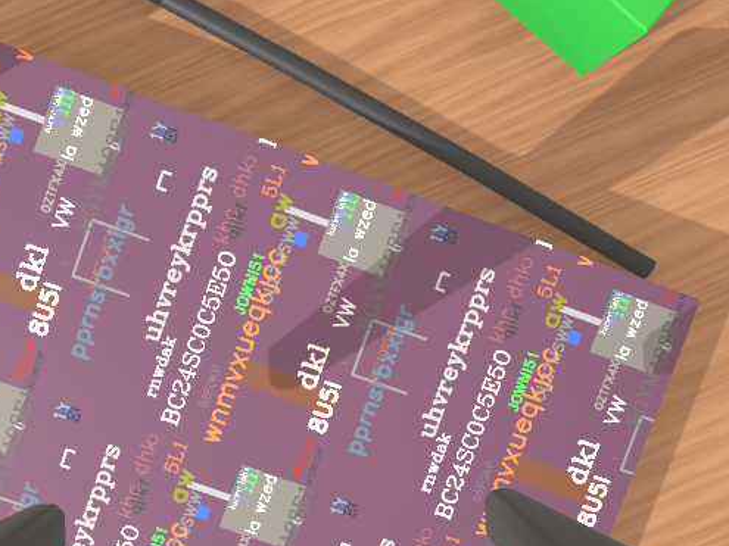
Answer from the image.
distance camera the book at (236, 376)
A) 38.4 centimeters B) 8.6 centimeters C) 18.2 centimeters
C
Is it the point at (566, 130) or the point at (3, 190) that's farther from the camera?
A) the point at (3, 190) B) the point at (566, 130)
B
Report the depth value at the point at (583, 155).
A) 31.2 centimeters B) 20.9 centimeters C) 46.4 centimeters D) 69.2 centimeters
B
